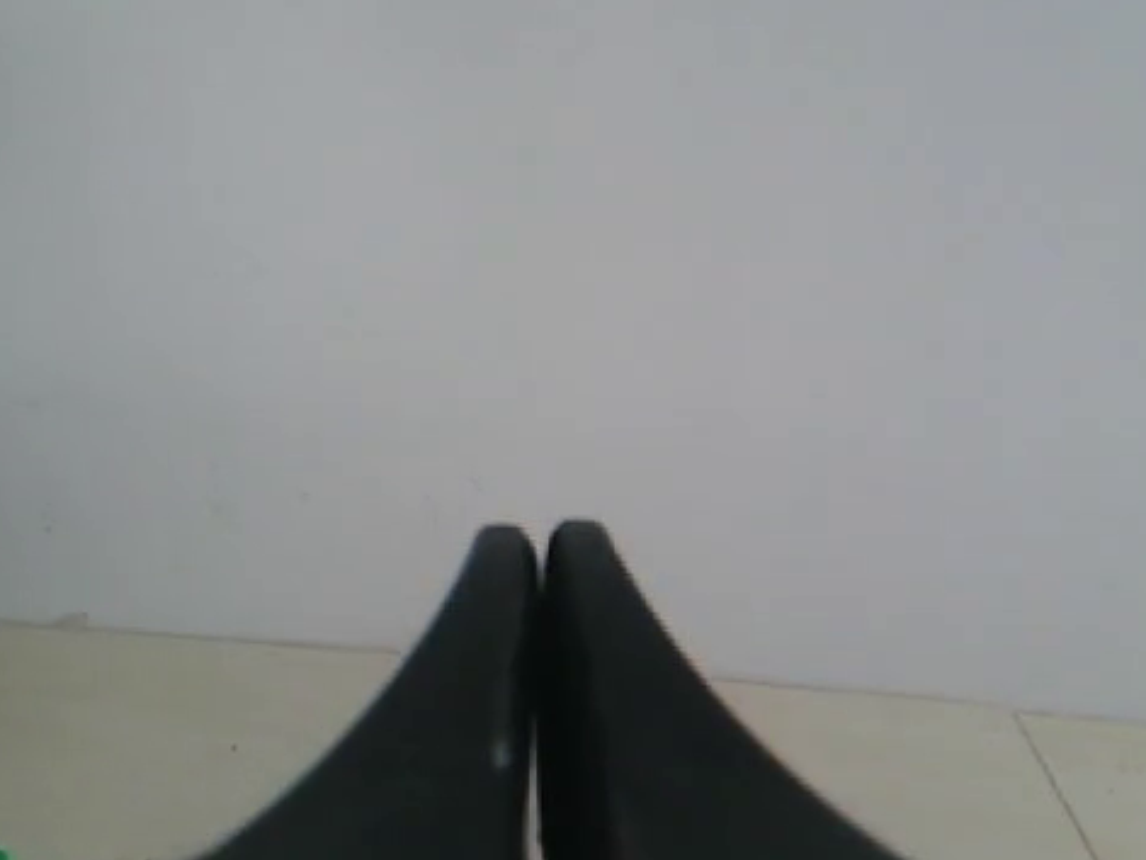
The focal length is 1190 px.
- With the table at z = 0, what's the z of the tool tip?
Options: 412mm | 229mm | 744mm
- 412mm
